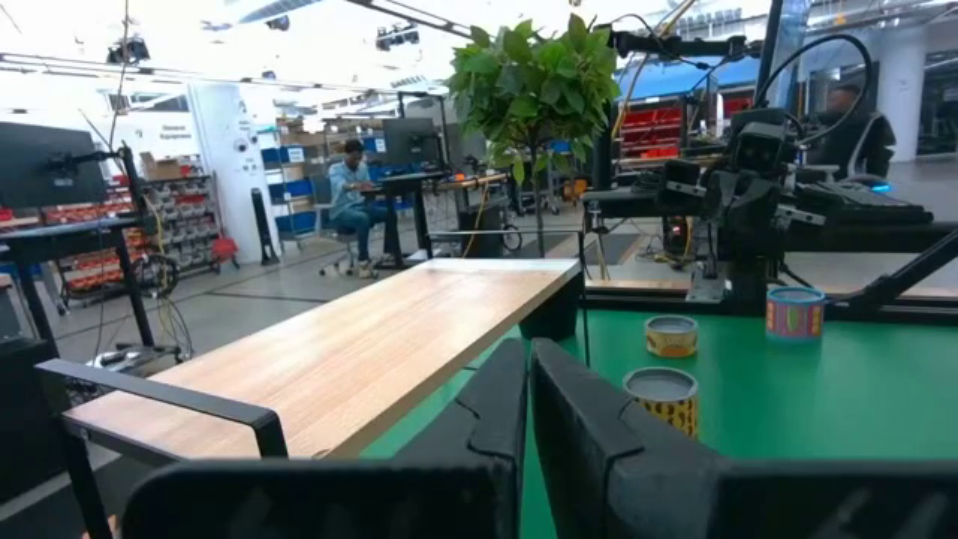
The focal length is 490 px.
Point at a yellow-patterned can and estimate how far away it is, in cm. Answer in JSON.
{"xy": [663, 388], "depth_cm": 42.9}
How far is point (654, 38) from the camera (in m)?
1.176
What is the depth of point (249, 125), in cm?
517.1
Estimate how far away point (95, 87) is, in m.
4.444
